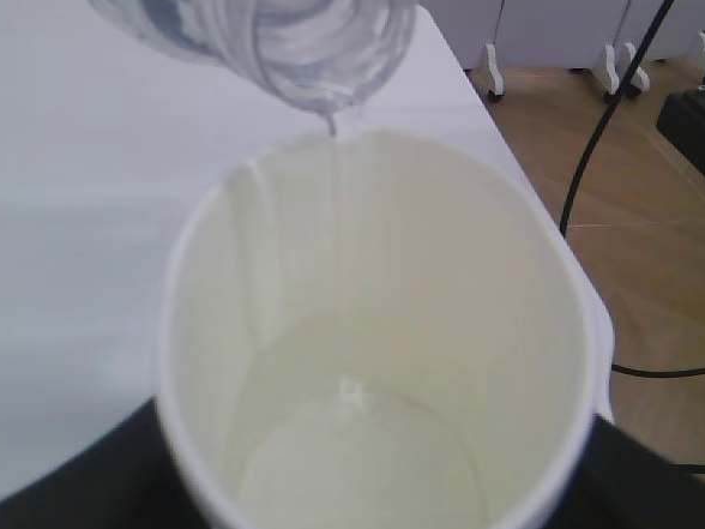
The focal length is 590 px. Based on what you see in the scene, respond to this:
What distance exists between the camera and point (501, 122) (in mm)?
1605

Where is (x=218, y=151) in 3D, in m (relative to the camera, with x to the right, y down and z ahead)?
(-0.076, -0.064, 0.333)

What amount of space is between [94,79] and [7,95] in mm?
50

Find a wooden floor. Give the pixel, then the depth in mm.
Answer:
(640, 283), 1222 mm

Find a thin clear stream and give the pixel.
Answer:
(337,174)

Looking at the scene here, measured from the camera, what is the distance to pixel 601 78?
173.4cm

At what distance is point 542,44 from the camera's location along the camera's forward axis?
5.524 feet

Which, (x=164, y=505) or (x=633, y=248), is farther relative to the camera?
(x=633, y=248)

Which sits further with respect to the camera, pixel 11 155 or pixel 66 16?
pixel 66 16

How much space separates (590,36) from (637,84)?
21.4 centimetres

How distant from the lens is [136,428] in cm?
8.9

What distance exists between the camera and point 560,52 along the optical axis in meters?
1.710

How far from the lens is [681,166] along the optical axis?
5.045 ft

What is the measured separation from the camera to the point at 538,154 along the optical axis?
1.506 metres

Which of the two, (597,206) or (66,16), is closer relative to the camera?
(66,16)

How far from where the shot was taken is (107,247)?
27.5 centimetres

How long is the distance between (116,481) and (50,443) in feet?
0.510

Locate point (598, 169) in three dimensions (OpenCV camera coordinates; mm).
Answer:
(628, -242, 1504)

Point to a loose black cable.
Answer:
[602, 126]

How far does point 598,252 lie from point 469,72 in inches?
27.84
